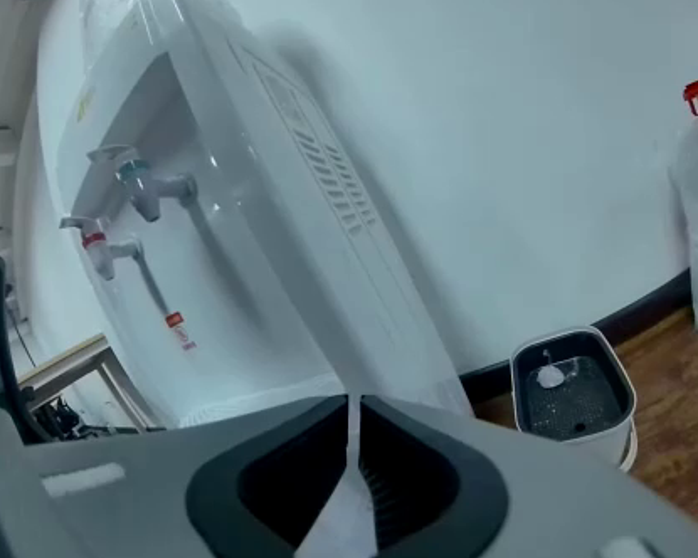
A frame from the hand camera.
estimated depth of point 535,236 - 0.441 meters
depth of point 478,110 - 0.404 meters
camera-to-point 169,91 distance - 0.152 meters
point 231,106 depth - 0.131 meters
point 301,365 or point 253,397 farther away - Point 253,397
direct distance point 535,236–point 253,397 - 0.560 meters
